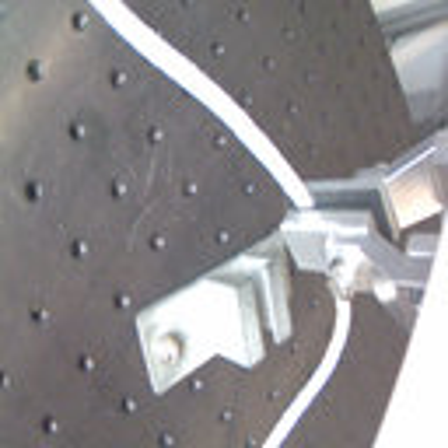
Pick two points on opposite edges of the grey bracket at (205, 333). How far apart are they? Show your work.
Real size ≈ 7.1 cm
Opposite edges: (149, 366), (289, 285)
Apparent size = sqrt((289 - 149)^2 + (366 - 285)^2) = 162 px
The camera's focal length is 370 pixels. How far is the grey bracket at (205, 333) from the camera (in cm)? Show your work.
Distance from the camera = focal length * real size / apparent size = 370 * 7.1 / 162 = 16.2 cm
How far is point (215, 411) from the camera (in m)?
0.186
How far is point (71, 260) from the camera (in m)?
0.142
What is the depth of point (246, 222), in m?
0.196
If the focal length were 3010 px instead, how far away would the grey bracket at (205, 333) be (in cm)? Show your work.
Distance from the camera = focal length * real size / apparent size = 3010 * 7.1 / 162 = 131.9 cm
